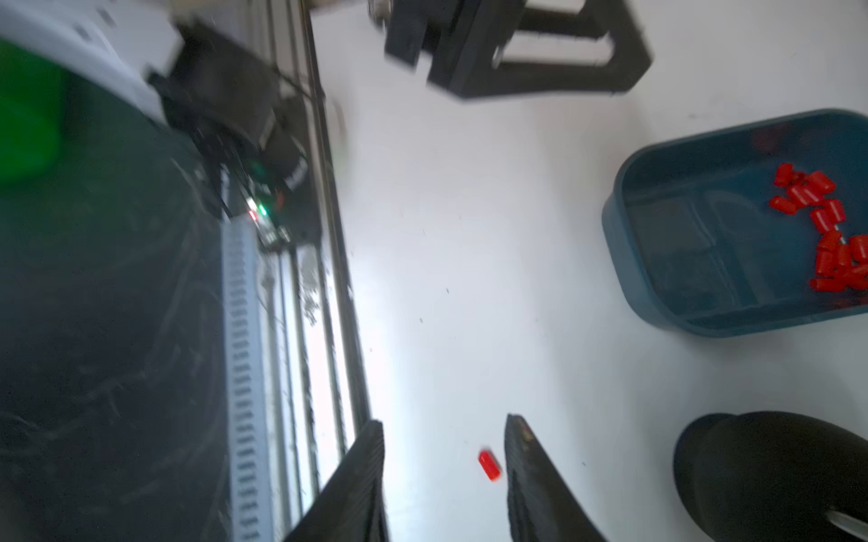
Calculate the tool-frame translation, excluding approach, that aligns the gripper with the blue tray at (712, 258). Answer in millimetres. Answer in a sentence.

Aligning the claw with the blue tray at (712, 258) in gripper coordinates takes 274 millimetres to the right and 45 millimetres down.

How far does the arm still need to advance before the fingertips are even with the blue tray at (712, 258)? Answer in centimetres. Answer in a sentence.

Along the gripper's pointing direction, the blue tray at (712, 258) lies ahead of the fingertips by 22.0 centimetres.

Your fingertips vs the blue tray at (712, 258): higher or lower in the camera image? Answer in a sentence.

In the camera image, the fingertips appear lower than the blue tray at (712, 258).

